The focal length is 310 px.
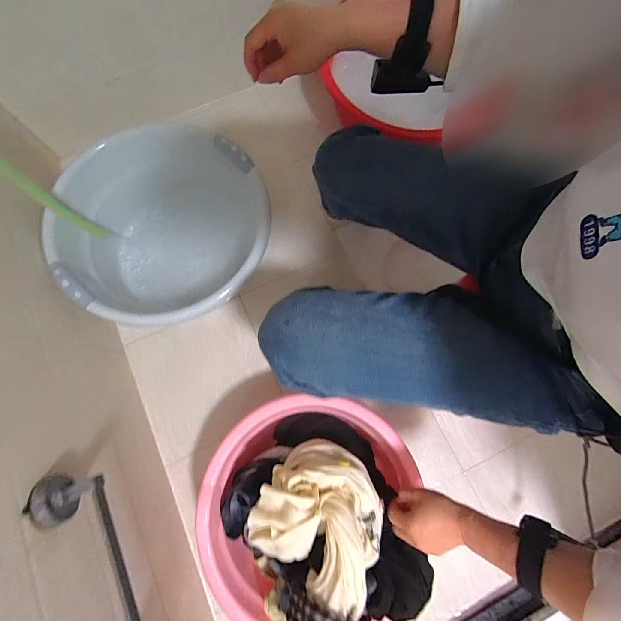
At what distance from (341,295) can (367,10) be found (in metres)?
0.312

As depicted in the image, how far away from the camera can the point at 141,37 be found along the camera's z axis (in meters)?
0.701

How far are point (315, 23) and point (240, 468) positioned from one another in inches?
27.19

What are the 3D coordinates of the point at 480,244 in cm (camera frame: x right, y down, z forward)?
(25.4, -9.8, 46.0)

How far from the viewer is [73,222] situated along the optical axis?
616mm

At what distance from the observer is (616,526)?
26.19 inches

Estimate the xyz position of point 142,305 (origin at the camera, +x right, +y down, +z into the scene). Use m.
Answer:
(-0.377, -0.011, 0.692)

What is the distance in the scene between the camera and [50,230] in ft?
1.903

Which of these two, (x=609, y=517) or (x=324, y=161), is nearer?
(x=324, y=161)

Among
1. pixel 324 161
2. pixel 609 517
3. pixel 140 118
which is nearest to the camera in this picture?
pixel 324 161

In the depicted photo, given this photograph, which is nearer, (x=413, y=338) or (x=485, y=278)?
(x=413, y=338)

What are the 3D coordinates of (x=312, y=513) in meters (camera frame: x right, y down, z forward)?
(0.002, 0.295, 0.448)

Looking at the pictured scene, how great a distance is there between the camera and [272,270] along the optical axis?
2.613 ft

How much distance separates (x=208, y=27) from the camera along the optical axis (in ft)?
2.312

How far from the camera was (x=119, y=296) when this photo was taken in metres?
0.663

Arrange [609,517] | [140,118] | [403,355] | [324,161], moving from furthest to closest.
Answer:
[140,118]
[609,517]
[324,161]
[403,355]

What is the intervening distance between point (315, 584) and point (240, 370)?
0.433 metres

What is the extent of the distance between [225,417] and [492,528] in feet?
1.817

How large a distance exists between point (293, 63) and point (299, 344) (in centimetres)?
32.1

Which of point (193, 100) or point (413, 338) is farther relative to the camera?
point (193, 100)

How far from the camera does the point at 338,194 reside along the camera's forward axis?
471 mm

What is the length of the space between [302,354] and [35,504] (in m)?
0.371

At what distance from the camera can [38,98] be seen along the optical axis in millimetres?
750
